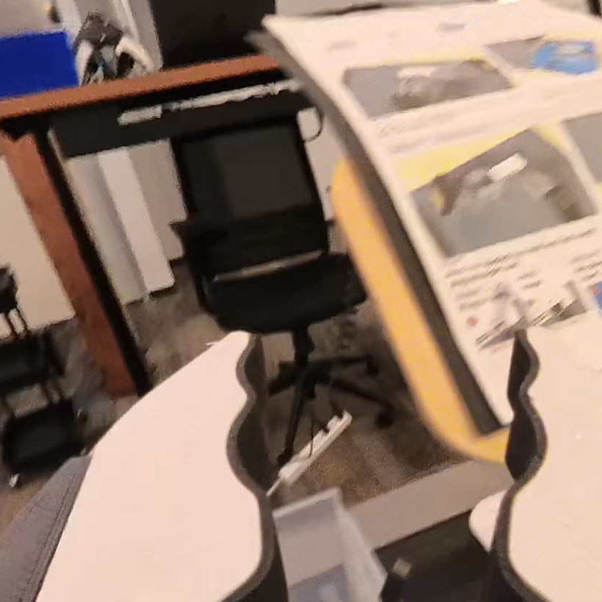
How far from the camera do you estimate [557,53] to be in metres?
0.477

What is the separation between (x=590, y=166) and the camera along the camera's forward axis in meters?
0.404

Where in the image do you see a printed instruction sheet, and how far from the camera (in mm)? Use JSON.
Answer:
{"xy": [558, 191], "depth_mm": 394}

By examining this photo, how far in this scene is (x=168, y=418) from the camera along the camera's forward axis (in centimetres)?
10.0

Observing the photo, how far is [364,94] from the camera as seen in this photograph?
44.1 centimetres

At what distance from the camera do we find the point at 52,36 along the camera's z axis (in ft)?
4.480

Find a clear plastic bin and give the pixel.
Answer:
(316, 523)

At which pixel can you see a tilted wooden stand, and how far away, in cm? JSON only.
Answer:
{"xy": [391, 289], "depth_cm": 36.0}

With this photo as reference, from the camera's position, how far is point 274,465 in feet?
6.379

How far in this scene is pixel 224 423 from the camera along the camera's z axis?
97 millimetres

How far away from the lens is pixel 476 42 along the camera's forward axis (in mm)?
501
